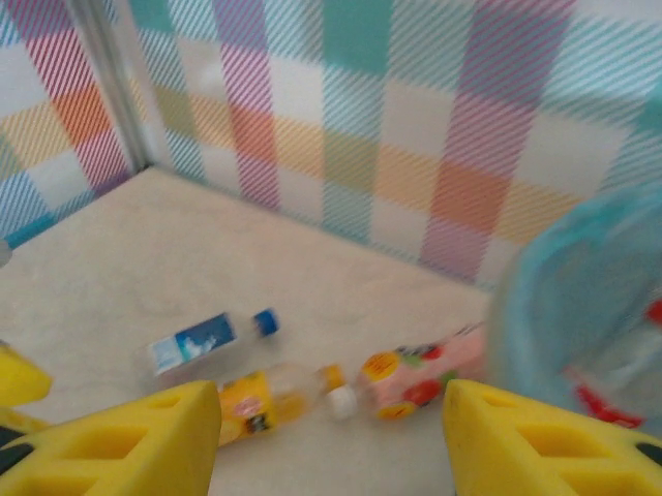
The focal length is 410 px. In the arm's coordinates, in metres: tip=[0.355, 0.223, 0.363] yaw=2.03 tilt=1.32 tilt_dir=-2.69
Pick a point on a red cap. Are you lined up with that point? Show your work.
Red cap: at (654, 312)
Where the gripper would land if lowered vertically: below the image
Error right in the image: about 0.232 m
Error up in the image: about 0.141 m
Image right, in the arm's axes = (cos(yaw), sin(yaw)) = (cos(2.03), sin(2.03)) = (-0.443, 0.896)
Image up, in the arm's axes = (-sin(yaw), cos(yaw)) = (-0.896, -0.443)
Move = error right * image right + error up * image up = 0.232 * (-0.443, 0.896) + 0.141 * (-0.896, -0.443) = (-0.229, 0.145) m
New position = tip + move = (0.355, 0.223) + (-0.229, 0.145) = (0.126, 0.368) m
Distance to move = sqrt((-0.229)^2 + 0.145^2) = 0.271 m
Lined up (within 0.02 m)? 0.271 >= 0.02, so no
